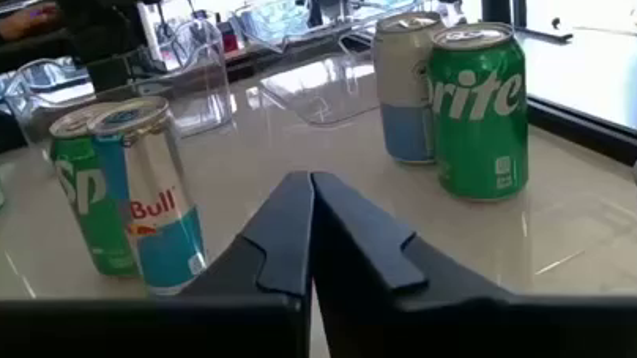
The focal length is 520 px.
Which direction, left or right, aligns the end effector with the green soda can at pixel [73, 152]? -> left
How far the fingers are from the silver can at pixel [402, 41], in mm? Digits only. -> 324
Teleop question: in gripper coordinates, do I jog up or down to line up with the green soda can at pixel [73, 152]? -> down
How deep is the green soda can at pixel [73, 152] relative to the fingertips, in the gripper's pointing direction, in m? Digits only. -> 0.20
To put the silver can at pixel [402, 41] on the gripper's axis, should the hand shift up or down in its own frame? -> down
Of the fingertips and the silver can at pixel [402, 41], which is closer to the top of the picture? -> the silver can at pixel [402, 41]
